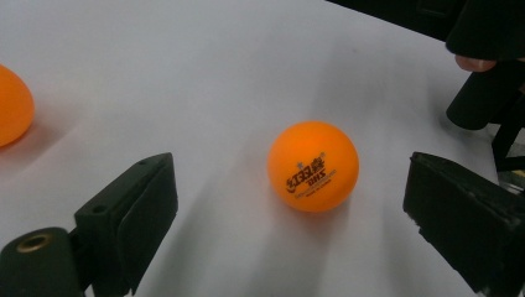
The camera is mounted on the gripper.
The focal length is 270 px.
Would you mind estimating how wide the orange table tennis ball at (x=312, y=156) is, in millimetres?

Around 37 mm

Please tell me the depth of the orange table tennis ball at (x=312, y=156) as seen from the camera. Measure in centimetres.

Around 10.2 cm

